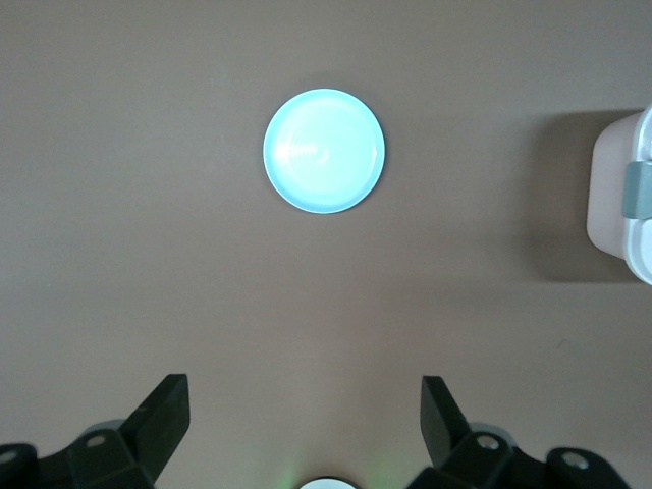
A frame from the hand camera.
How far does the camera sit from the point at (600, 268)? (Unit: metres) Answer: 0.618 m
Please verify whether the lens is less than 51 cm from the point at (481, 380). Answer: no
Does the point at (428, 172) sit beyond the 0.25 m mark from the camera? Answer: yes
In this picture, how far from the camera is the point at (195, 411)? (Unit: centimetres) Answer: 72.1 cm
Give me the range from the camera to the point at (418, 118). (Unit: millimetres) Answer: 604 mm
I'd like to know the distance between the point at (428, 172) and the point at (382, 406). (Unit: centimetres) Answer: 40.7 cm
